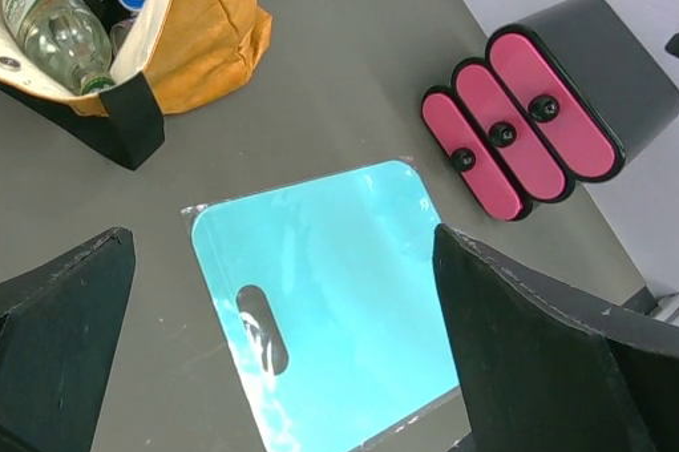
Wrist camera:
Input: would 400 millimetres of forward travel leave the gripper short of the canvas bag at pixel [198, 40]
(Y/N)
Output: N
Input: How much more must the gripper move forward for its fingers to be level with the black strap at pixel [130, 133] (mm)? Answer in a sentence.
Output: To be level with the black strap at pixel [130, 133], the gripper must still advance 162 millimetres.
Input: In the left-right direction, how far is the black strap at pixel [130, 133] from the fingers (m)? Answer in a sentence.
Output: Measured left/right from the fingertips, the black strap at pixel [130, 133] sits 0.102 metres left.
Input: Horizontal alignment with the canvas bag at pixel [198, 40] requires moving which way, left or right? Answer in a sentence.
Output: Relative to the gripper, the canvas bag at pixel [198, 40] is on the left.
